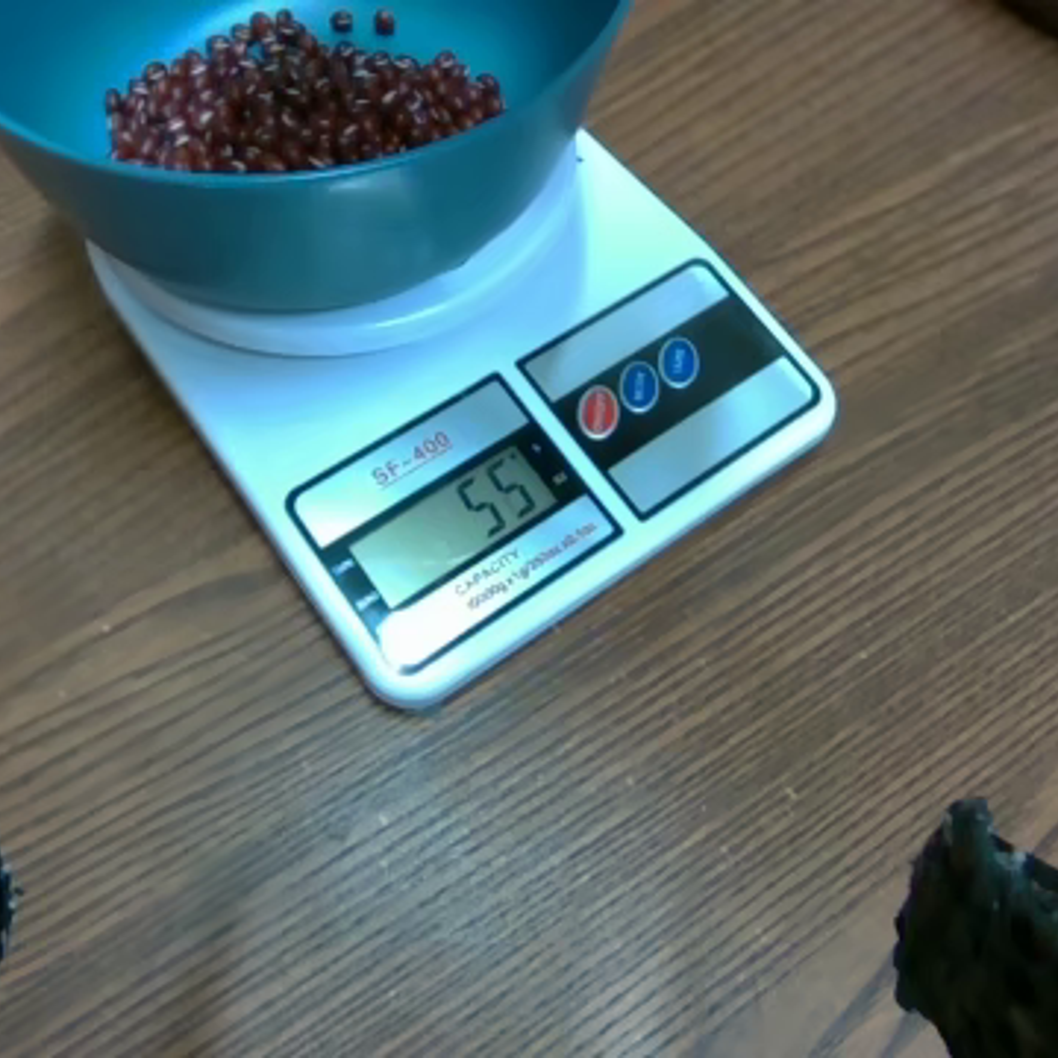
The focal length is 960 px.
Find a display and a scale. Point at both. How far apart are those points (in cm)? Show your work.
Display: at (492, 501), depth ≈ 24.3 cm
Scale: at (480, 436), depth ≈ 24.9 cm
Difference across the image ≈ 1.7 cm
Depth difference = 24.9 - 24.3 = 0.6 cm
Total distance = √(difference across the image² + depth difference²) = √(1.7² + 0.6²) = 1.8 cm
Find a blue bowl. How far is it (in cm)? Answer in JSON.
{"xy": [298, 239], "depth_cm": 19.5}
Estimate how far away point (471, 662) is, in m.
0.228
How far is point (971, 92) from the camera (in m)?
0.344
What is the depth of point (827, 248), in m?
0.308
